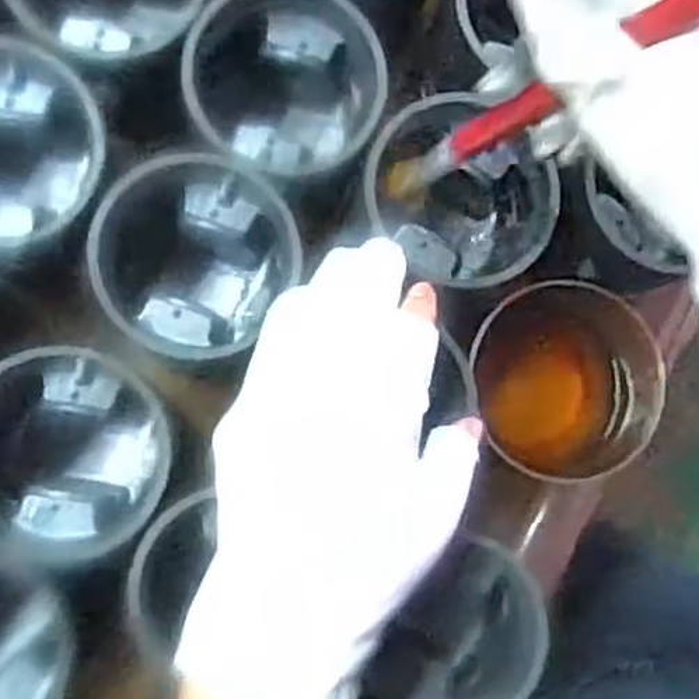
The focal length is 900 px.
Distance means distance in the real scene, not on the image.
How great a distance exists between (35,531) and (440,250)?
22.4 cm

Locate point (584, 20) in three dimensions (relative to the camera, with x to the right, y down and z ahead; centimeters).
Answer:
(8.0, -11.2, 30.8)

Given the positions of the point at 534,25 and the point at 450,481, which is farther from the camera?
the point at 450,481

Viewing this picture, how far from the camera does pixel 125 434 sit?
1.496 feet

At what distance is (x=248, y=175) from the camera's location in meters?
0.41

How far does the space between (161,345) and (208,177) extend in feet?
0.26

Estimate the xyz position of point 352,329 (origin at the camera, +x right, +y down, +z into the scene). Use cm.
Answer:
(0.1, -0.8, 38.5)

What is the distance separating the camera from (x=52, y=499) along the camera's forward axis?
0.41 metres

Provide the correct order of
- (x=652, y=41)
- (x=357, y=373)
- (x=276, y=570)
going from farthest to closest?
(x=357, y=373) → (x=276, y=570) → (x=652, y=41)

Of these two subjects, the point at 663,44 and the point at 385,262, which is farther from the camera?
the point at 385,262

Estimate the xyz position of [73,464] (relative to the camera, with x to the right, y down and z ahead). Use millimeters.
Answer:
(-138, 58, 454)

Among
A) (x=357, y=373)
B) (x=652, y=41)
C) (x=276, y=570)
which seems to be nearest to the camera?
(x=652, y=41)

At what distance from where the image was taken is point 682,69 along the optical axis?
295 millimetres

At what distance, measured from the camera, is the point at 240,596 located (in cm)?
32.9

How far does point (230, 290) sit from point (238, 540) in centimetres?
16.6

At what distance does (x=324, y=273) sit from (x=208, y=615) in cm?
15.4

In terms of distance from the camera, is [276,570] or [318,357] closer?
[276,570]

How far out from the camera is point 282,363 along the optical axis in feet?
1.24

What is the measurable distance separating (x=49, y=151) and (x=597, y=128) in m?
0.25

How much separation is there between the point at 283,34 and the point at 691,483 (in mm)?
1140

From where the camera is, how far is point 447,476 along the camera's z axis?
1.178 feet

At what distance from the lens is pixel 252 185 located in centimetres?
41.3

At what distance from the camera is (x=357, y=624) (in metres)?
0.32
